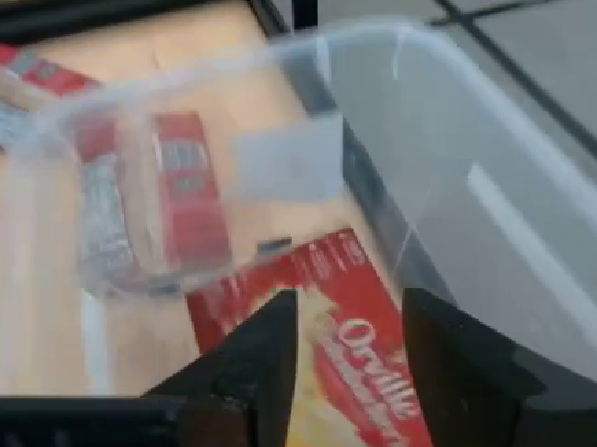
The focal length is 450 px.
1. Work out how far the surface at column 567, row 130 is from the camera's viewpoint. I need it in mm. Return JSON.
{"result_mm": 1406}
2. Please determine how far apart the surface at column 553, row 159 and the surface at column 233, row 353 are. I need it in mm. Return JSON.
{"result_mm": 129}
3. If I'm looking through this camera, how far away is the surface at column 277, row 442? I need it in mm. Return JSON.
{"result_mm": 77}
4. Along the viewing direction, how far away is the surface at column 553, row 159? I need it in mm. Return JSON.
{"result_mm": 147}
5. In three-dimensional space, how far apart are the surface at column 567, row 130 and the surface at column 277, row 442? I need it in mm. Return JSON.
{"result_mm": 1621}
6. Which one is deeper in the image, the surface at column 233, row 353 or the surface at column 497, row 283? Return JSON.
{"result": "surface at column 497, row 283"}
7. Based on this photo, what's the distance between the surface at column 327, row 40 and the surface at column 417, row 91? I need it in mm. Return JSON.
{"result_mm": 48}
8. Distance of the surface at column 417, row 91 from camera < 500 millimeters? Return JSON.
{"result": true}
